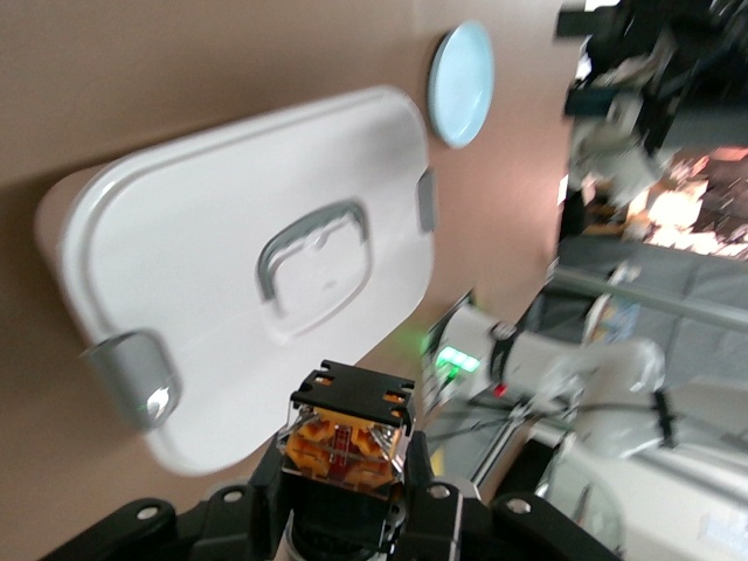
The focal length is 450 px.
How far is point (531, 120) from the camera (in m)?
1.034
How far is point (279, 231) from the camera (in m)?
0.325
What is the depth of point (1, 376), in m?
0.347
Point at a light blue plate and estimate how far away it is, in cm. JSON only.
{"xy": [461, 78], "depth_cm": 73.4}
